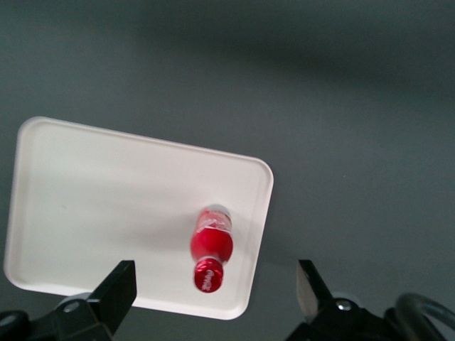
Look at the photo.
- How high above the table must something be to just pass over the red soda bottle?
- 16.2 cm.
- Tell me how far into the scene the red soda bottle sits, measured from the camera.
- 29.8 cm.
